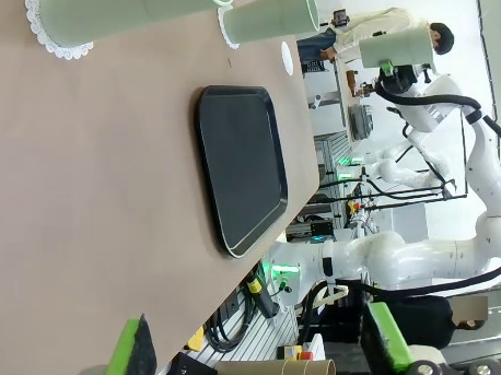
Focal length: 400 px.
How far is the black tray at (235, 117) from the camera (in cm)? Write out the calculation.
True size ≈ 28.1 cm
Edges: (229, 86), (257, 239)
Apparent size = √((257 - 229)² + (239 - 86)²) = 156 px
Distance from the camera = focal length × true size / apparent size = 400 × 28.1 / 156 = 72.1 cm
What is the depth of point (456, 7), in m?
3.07
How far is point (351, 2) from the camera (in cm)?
323.0
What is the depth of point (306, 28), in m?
0.65
